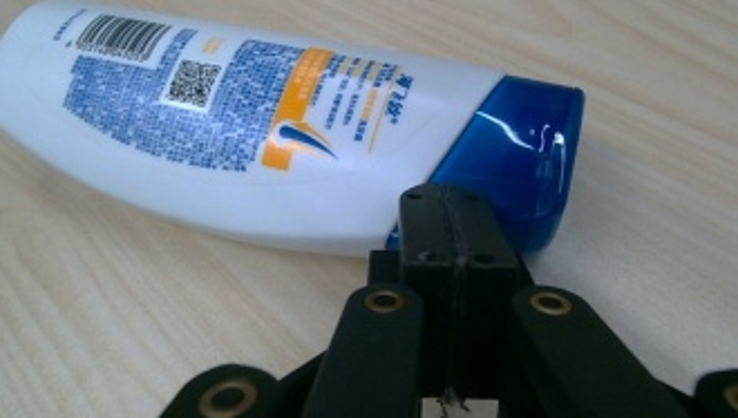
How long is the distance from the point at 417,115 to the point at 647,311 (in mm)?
77

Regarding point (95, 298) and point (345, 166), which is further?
point (95, 298)

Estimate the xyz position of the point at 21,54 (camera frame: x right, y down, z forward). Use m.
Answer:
(-0.096, -0.043, 0.136)

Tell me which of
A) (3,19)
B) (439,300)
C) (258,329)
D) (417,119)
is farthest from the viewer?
(3,19)

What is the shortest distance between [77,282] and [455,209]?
0.397ft

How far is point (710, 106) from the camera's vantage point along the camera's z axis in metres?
0.142

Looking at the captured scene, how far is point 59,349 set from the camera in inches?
5.54

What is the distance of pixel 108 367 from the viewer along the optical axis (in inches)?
5.38

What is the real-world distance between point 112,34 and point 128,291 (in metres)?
0.073

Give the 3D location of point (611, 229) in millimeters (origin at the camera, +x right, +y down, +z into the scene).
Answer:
(67, 6, 131)

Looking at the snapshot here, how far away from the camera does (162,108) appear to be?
126 mm

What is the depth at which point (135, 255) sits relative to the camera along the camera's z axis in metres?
0.150

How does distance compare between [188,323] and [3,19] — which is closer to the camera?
[188,323]

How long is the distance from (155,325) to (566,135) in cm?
12.0

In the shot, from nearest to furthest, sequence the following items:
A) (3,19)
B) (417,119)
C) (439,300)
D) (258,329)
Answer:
1. (439,300)
2. (417,119)
3. (258,329)
4. (3,19)

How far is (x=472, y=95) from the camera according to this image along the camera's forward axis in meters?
0.114

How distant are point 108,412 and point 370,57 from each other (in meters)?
0.115

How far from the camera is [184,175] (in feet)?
0.411

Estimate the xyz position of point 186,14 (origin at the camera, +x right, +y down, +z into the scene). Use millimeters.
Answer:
(-72, -77, 191)

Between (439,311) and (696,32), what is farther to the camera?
(696,32)

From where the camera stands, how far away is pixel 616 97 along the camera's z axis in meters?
0.148

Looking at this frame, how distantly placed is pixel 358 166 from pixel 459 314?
49 mm

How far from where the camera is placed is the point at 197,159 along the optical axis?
0.124 metres
